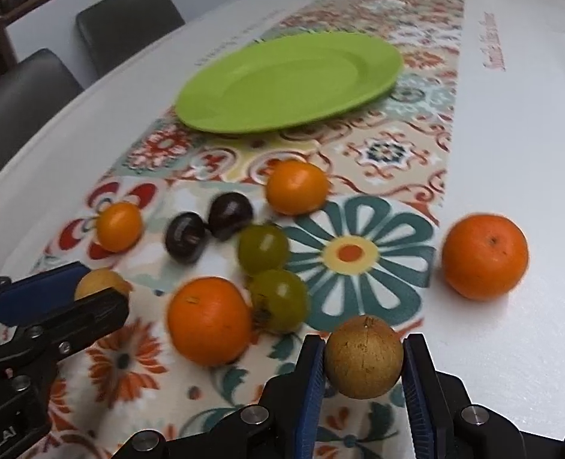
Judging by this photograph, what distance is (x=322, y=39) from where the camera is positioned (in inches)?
15.12

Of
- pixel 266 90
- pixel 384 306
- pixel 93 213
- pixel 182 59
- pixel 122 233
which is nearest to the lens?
pixel 384 306

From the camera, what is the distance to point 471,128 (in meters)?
0.243

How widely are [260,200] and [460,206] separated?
0.401 ft

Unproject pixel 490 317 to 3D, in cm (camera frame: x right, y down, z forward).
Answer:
(9.3, 4.0, 14.5)

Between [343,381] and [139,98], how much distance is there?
1.482ft

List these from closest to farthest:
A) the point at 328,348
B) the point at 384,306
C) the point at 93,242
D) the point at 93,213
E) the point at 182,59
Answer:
1. the point at 328,348
2. the point at 384,306
3. the point at 93,242
4. the point at 93,213
5. the point at 182,59

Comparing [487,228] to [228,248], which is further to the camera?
[228,248]

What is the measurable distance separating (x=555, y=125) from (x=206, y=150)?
28.6 cm

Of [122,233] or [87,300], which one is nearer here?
[87,300]

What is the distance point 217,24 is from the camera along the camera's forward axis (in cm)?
64.1

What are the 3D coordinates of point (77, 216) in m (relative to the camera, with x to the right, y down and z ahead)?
(-0.178, -0.012, 0.283)

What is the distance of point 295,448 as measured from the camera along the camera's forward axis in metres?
0.067

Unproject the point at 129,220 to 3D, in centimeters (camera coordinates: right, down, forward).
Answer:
(-10.0, -0.6, 22.5)

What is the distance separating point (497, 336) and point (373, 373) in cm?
8.0

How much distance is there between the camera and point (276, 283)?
0.156 metres

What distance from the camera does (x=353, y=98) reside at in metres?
0.261

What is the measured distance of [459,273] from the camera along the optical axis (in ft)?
0.467

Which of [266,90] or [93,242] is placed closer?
[93,242]

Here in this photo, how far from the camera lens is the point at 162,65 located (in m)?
0.522

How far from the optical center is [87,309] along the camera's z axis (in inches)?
5.13

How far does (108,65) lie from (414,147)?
106.1cm

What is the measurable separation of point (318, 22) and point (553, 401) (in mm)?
562
